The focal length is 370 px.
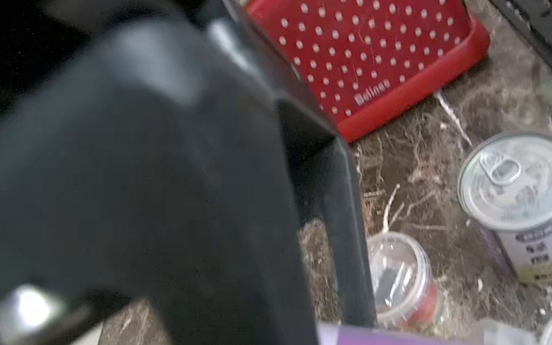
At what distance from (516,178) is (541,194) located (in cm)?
2.0

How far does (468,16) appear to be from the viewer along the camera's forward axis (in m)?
0.379

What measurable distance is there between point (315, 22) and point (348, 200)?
0.305 metres

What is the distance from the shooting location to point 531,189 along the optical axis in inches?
8.09

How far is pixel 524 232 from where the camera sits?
0.199 m

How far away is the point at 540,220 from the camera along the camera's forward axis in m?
0.192

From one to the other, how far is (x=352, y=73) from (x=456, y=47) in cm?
11.6

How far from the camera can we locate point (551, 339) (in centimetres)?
17.2

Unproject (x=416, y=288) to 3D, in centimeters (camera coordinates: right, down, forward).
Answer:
(9.9, 7.7, 24.4)

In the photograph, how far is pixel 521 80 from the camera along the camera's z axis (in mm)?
348

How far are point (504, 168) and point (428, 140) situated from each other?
167mm

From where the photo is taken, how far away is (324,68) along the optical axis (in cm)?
40.4

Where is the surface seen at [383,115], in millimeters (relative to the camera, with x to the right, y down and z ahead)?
(129, -64, 430)

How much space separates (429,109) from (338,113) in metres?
0.107

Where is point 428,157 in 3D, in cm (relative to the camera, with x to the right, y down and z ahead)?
(16.5, -1.6, 37.7)

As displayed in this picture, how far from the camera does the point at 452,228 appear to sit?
31.4cm

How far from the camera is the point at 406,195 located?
37.2 cm

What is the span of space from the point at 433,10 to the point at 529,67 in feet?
0.383
